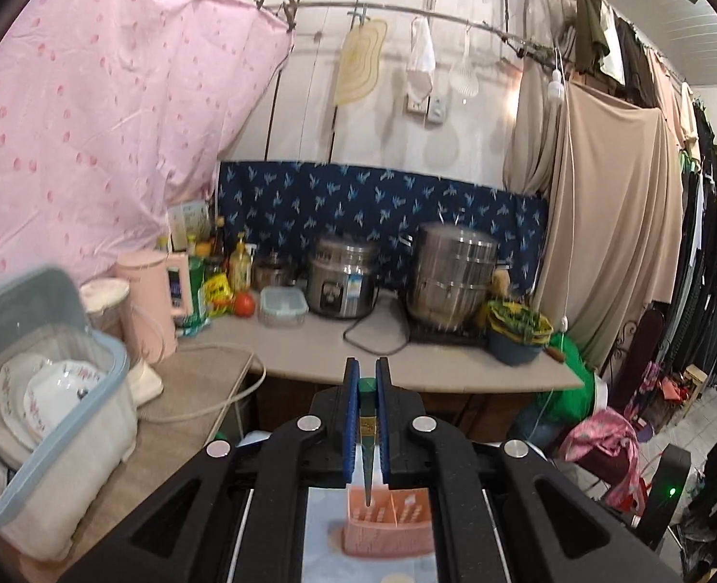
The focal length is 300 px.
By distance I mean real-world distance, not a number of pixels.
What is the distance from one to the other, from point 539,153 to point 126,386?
5.120 ft

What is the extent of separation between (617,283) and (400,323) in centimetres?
108.9

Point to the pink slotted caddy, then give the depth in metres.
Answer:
(390, 529), 0.278 metres

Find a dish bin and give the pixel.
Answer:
[52, 399]

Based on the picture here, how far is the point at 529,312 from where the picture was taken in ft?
2.631

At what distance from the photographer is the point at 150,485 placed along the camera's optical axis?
0.303m

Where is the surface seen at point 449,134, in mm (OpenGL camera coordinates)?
(404, 706, -1154)

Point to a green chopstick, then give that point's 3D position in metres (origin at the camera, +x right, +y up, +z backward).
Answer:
(367, 450), at (0.003, -0.068, -0.113)

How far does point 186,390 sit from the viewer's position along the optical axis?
536mm

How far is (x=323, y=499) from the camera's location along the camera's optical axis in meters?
0.429

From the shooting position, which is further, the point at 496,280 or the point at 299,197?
the point at 299,197

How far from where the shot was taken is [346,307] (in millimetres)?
994

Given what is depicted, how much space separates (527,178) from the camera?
1114 mm

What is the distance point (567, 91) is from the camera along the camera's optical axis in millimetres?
821

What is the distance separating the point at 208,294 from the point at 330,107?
915 mm

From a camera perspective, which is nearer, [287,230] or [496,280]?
[496,280]

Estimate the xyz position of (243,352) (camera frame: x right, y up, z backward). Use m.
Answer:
(-0.299, -0.157, -0.715)

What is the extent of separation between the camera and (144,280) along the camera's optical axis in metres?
0.526

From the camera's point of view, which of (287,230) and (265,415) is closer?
(265,415)

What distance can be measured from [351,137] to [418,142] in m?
0.295
